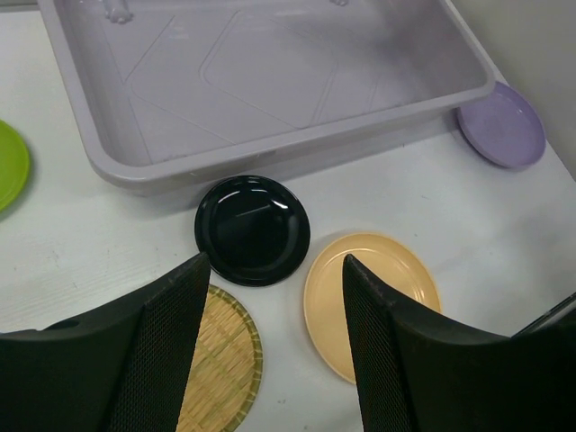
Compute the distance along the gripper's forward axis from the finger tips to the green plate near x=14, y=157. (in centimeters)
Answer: 22.8
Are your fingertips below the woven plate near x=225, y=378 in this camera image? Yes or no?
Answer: no
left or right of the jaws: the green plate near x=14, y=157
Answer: left
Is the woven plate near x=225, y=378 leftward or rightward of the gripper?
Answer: left
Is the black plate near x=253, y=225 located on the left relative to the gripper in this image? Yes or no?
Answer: yes
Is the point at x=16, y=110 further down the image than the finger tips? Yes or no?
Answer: no
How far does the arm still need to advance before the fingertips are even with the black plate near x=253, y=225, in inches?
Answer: 8.1
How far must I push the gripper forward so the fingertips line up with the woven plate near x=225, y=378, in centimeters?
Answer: 2.8
